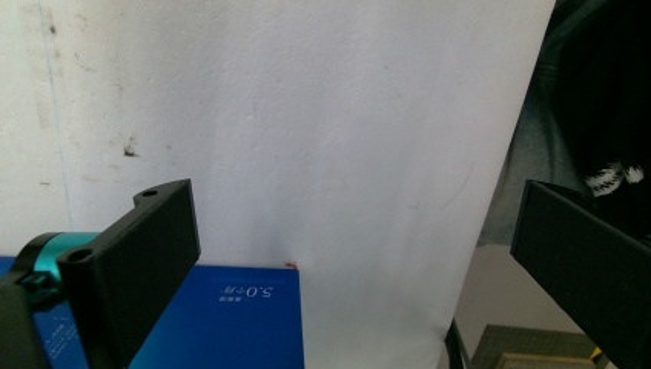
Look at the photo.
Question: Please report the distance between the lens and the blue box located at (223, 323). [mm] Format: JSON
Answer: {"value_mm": 192}

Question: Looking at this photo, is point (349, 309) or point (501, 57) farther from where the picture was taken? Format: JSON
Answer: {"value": "point (349, 309)"}

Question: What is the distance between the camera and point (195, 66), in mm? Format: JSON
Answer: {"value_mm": 199}

